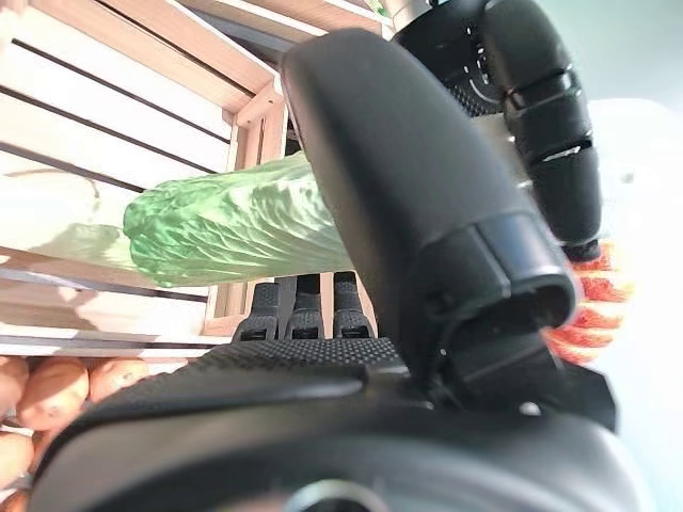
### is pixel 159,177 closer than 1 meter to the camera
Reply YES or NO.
YES.

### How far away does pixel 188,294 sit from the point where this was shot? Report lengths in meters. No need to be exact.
0.54

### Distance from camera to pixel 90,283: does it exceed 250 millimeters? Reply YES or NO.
YES.

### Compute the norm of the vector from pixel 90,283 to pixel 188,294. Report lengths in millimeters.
137

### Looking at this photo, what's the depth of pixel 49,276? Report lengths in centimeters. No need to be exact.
42

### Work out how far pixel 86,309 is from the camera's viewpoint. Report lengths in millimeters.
444

